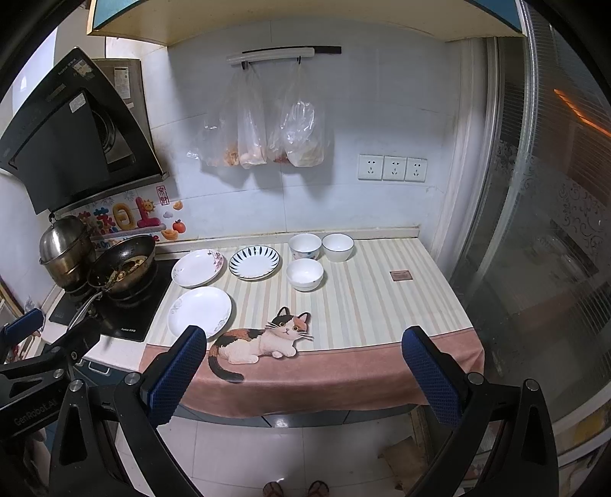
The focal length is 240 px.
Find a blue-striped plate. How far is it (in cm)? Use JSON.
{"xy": [254, 262], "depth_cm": 83.0}
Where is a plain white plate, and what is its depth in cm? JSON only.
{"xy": [199, 312], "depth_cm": 65.5}
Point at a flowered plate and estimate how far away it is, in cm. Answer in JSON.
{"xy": [198, 267], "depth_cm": 81.9}
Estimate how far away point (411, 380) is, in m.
0.512
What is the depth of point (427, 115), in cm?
61.5
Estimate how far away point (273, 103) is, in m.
0.572
